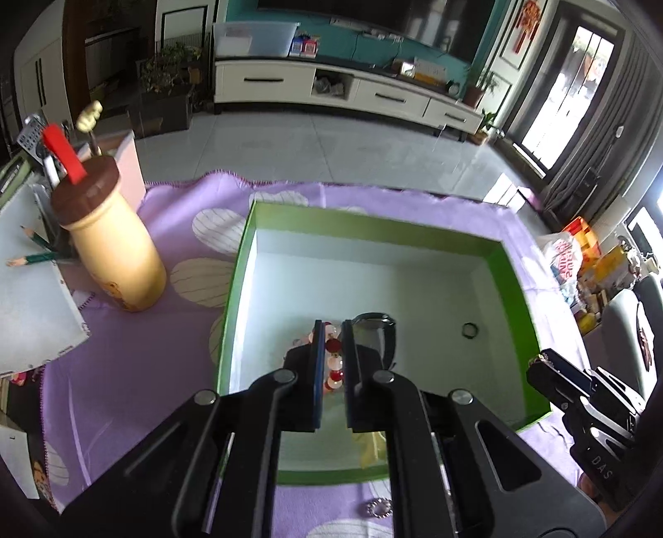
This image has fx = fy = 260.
what's the real distance point x=486, y=158 to point x=209, y=126 2.23 m
Is point x=454, y=180 further back in the scene than point x=175, y=309? Yes or no? yes
what depth is point x=303, y=123 at 1.40 m
